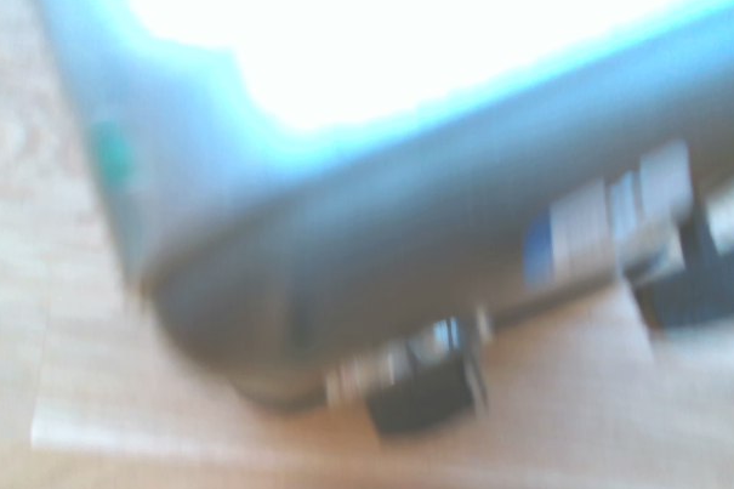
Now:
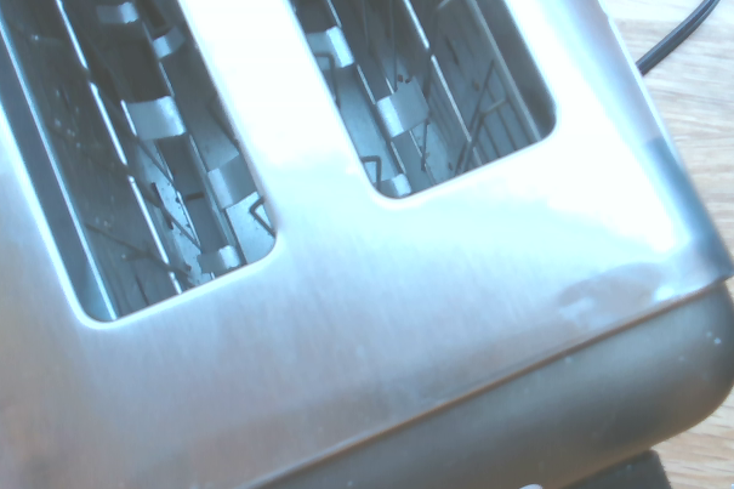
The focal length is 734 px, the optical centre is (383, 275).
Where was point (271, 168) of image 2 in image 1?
out of view
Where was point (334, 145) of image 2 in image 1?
out of view
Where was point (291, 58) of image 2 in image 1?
out of view
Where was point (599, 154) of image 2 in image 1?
out of view
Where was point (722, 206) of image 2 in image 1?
out of view
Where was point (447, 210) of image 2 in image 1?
out of view
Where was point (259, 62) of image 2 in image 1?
out of view
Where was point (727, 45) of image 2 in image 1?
out of view
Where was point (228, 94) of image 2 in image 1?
out of view
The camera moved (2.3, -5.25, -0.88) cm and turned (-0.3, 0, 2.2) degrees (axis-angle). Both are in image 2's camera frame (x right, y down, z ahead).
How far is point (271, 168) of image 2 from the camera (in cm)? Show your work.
In image 1: out of view, so can't triangulate
Estimated depth ≈ 13.4 cm
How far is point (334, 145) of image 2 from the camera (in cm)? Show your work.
In image 1: out of view, so can't triangulate
Estimated depth ≈ 13.4 cm
